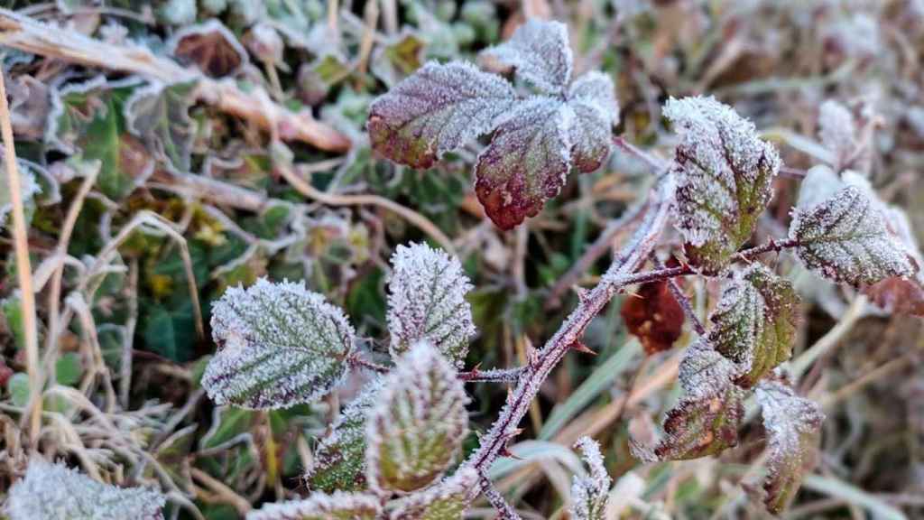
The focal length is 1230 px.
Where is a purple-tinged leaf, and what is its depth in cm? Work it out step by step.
Location: (718, 179)
Edges: (715, 99), (722, 267)
Span in pixels = √((722 − 715)² + (267 − 99)²) = 168 px
Actual span ≈ 4.7 cm
Distance = focal length × actual span ÷ span in pixels = 1230 × 4.7 ÷ 168 = 34.4 cm
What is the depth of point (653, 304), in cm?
41.2
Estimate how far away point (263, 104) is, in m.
0.451
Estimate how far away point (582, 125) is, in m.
0.383
